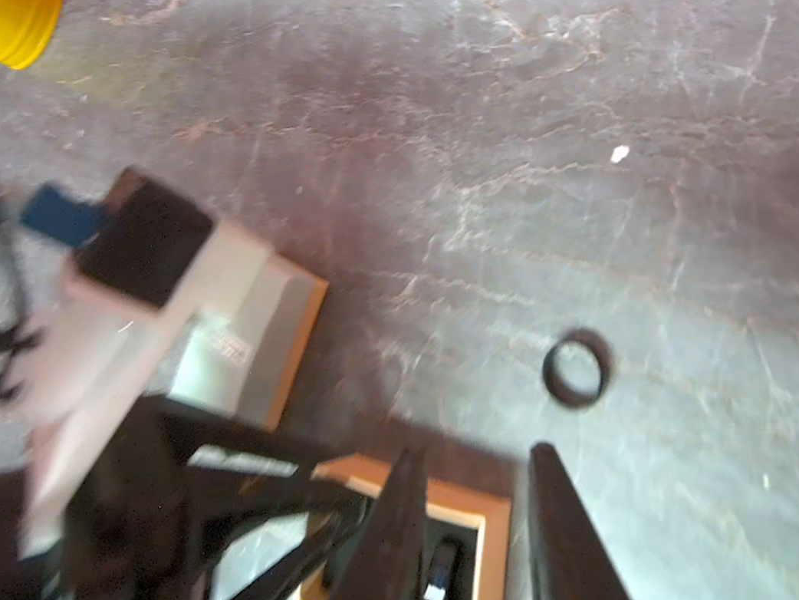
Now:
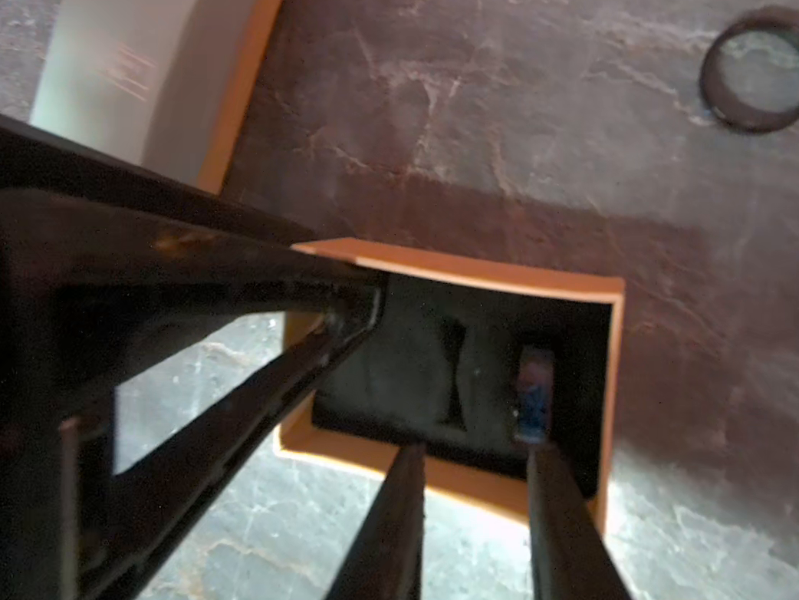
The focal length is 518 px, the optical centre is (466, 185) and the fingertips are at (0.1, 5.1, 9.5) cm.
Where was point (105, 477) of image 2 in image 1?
out of view
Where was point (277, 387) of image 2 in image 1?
[300, 561]
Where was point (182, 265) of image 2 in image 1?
[252, 496]
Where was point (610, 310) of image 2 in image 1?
[477, 533]
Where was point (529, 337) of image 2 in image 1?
[447, 538]
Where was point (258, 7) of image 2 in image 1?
[308, 306]
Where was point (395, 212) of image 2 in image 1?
[381, 439]
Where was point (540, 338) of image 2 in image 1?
[453, 539]
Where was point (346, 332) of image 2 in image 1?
[343, 527]
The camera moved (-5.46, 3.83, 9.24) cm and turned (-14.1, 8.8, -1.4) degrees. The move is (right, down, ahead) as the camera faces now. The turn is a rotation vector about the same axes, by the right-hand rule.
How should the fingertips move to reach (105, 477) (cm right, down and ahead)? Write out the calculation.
Match in image 1: out of view, so can't triangulate
Depth ≈ 7.7 cm
Right of the camera ≈ -5.4 cm
Down from the camera ≈ 4.1 cm
From the fingertips = (right, down, depth) - fingertips = (-5.4, 4.1, 7.7) - (0.1, 5.1, 9.5) = (-5.5, -1.0, -1.8) cm
Is that point where the fingertips would close? no
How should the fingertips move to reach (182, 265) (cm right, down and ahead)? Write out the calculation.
Match in image 1: (252, 496)
Lens distortion: small, but non-square pixels can throw off triangulation
Depth ≈ 7.7 cm
Right of the camera = (x - centre x) · depth / focal length = (182 - 466) · 7.7 / 518 = -4.2 cm
Down from the camera = (y - centre y) · depth / focal length = (265 - 185) · 7.7 / 518 = 1.2 cm
From the fingertips = (right, down, depth) - fingertips = (-4.2, 1.2, 7.7) - (0.1, 5.1, 9.5) = (-4.3, -3.9, -1.8) cm
Is that point where the fingertips would close? no
